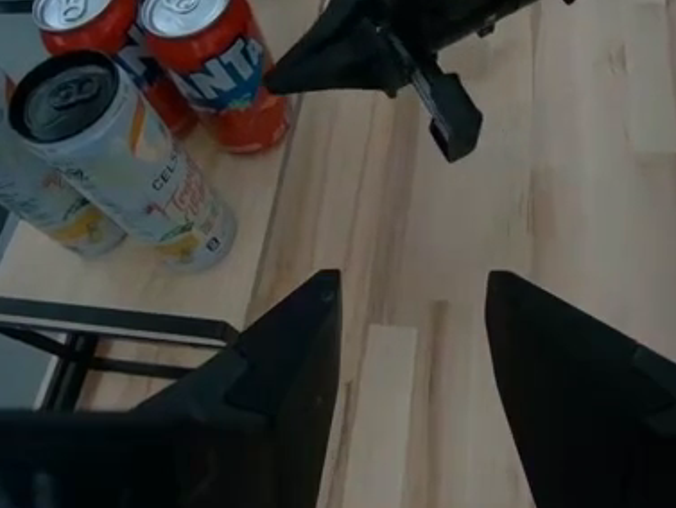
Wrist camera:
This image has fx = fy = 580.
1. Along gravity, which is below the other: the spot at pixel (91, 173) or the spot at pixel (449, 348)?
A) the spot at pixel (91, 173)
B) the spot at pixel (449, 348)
B)
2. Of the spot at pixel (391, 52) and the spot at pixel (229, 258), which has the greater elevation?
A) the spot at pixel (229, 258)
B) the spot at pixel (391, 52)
B)
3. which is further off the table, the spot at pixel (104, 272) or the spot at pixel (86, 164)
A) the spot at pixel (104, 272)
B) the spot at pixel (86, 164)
B)
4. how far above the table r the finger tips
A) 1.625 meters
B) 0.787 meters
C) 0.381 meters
C)
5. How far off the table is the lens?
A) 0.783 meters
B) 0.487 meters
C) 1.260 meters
B)
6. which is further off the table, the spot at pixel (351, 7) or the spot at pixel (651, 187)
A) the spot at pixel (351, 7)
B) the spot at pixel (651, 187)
A)
